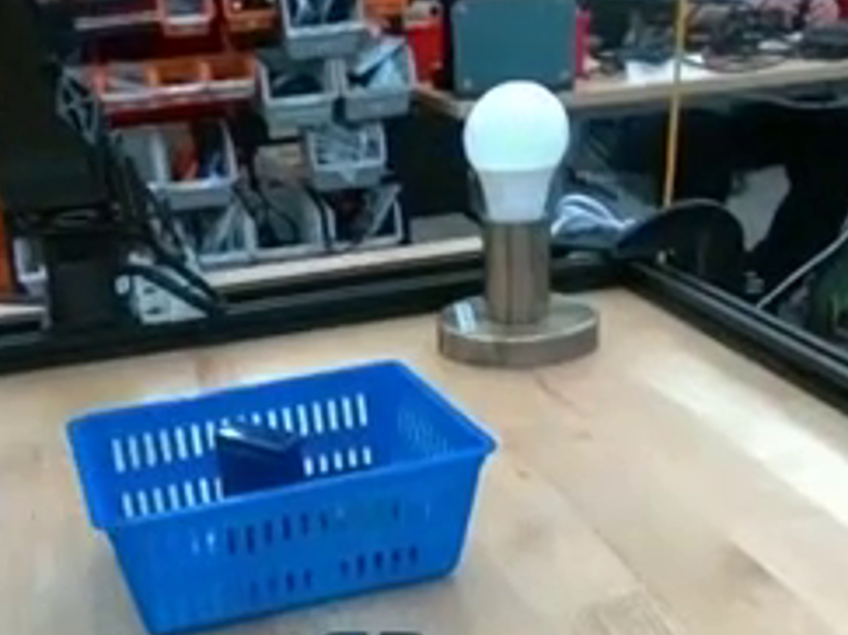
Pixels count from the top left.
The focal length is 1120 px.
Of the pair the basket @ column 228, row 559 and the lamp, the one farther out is the lamp.
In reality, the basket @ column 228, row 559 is 14.6cm wide.
